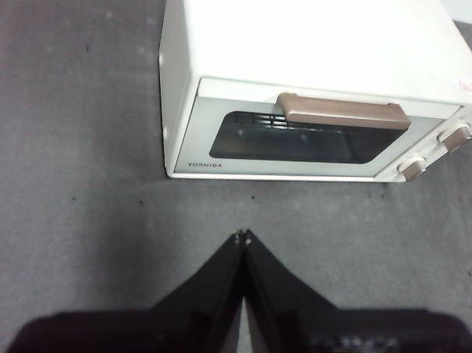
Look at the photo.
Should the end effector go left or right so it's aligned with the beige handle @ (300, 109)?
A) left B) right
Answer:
B)
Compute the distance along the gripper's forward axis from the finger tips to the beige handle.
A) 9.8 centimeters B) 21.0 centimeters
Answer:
B)
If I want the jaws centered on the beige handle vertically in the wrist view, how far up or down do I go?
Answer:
Up 1.1 centimeters
